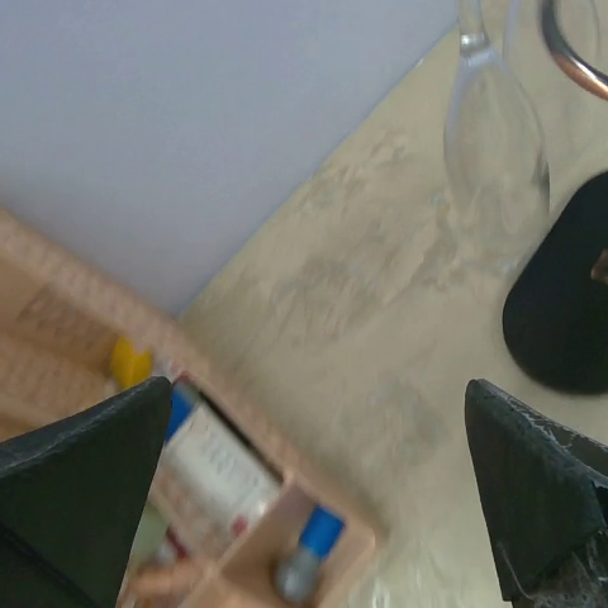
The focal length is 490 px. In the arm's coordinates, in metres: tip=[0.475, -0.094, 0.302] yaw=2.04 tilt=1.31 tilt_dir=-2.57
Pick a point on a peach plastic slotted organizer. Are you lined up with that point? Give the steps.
Peach plastic slotted organizer: pixel (28, 319)
Spot straight below the gripper: (448, 489)
Error right in the image ~ -0.319 m
Error up in the image ~ 0.131 m
Image right, in the arm's axes = (cos(yaw), sin(yaw)) = (cos(2.04), sin(2.04)) = (-0.452, 0.892)
Image up, in the arm's axes = (-sin(yaw), cos(yaw)) = (-0.892, -0.452)
Move = error right * image right + error up * image up = -0.319 * (-0.452, 0.892) + 0.131 * (-0.892, -0.452) = (0.027, -0.344) m
Goal = tip + move = (0.475, -0.094) + (0.027, -0.344) = (0.502, -0.438) m
Length of the move = sqrt(0.027**2 + (-0.344)**2) = 0.345 m
Lined up (within 0.02 m)? 0.345 >= 0.02, so no
